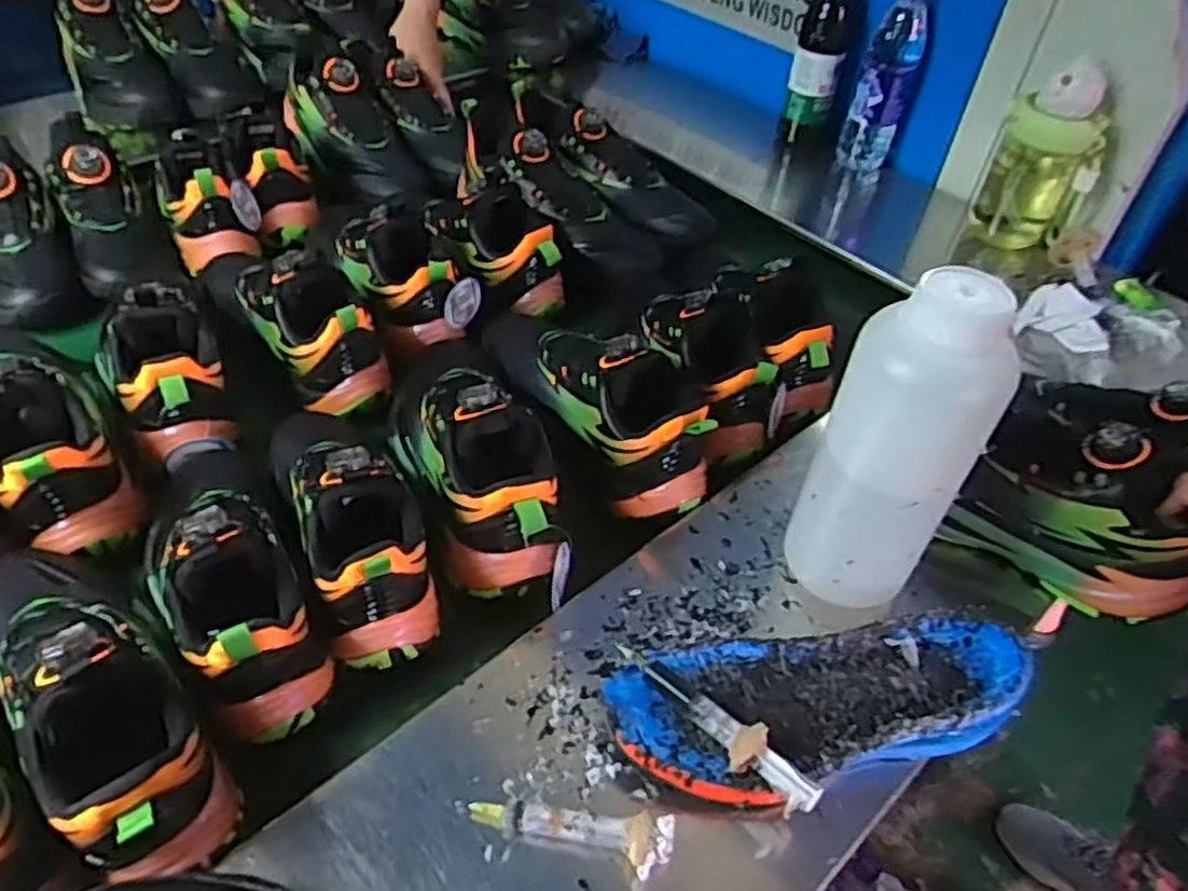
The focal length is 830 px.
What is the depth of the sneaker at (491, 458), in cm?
65.5
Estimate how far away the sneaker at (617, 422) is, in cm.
71.8
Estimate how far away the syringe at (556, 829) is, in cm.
48.1
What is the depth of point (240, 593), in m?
0.51
